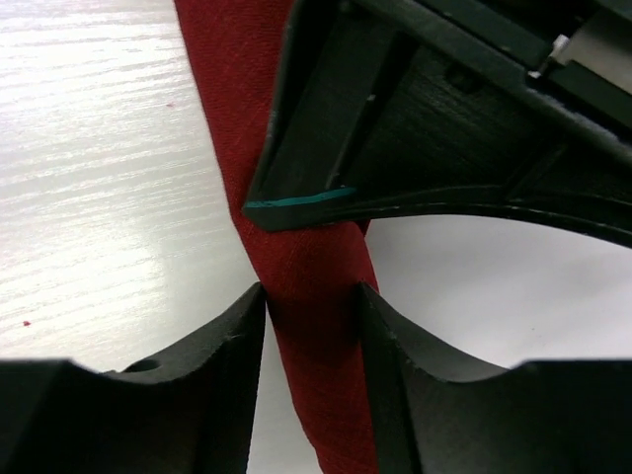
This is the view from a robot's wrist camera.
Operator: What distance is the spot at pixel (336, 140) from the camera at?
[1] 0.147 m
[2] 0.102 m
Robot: 2
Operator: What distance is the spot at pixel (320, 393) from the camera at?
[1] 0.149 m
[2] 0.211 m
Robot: 1
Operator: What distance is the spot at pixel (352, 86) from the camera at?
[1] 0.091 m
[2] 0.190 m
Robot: 1
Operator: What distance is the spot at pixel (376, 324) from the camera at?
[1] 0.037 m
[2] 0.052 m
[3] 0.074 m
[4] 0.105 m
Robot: 4
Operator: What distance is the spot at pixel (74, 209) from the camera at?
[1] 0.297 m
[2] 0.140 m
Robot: 2
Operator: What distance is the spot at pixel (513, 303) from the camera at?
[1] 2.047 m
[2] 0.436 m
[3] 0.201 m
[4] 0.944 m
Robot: 3
